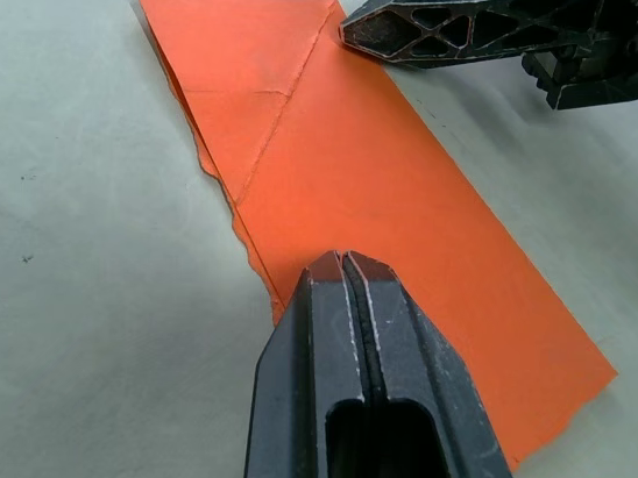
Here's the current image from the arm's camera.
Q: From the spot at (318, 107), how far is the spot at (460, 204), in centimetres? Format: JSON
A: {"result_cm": 4.9}
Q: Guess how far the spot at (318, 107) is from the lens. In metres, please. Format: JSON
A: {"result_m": 0.127}
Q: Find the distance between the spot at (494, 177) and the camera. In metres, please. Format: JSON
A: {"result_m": 0.153}
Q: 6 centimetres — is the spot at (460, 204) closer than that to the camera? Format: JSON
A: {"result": false}
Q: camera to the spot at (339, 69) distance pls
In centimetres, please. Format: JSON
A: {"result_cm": 14.2}
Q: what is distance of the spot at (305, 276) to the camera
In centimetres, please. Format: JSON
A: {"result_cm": 8.6}
